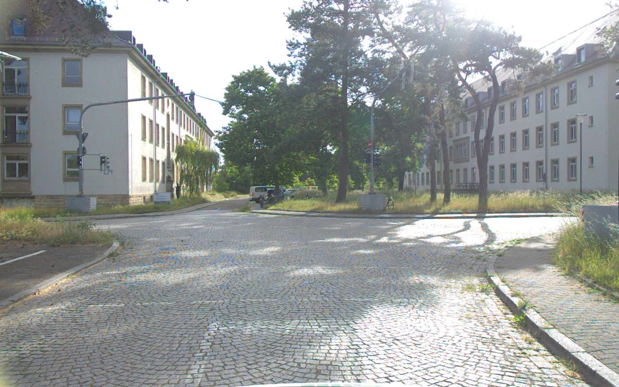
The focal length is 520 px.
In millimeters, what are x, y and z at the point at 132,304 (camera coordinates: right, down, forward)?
(-2434, 1460, 6980)

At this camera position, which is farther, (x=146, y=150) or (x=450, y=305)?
(x=146, y=150)

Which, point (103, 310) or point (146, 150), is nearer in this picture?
point (103, 310)

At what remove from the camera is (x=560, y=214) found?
10.3 meters

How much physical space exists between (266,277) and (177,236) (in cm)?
888

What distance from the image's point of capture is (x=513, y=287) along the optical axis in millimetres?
7751

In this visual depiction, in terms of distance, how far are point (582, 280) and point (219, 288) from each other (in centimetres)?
570

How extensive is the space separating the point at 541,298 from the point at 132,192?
39188mm

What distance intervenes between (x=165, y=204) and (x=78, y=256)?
92.5 feet

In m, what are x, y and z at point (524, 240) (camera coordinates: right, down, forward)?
(6.08, 1.37, 15.11)

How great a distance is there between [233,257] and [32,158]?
35044 mm

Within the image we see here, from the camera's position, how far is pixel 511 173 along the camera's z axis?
205 ft

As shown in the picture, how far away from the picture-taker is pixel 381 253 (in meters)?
12.3

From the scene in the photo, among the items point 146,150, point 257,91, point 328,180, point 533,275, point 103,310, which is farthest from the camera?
point 328,180

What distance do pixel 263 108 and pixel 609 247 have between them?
4728cm

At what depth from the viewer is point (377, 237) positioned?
651 inches

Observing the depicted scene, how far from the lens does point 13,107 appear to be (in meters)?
40.0

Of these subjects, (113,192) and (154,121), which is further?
(154,121)

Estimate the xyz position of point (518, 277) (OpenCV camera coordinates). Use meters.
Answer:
(3.39, 1.37, 8.65)

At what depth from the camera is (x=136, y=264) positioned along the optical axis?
1098cm

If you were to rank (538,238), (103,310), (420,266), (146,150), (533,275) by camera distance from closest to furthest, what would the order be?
(103,310)
(533,275)
(420,266)
(538,238)
(146,150)

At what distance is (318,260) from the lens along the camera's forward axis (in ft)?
36.1

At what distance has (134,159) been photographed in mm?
42753
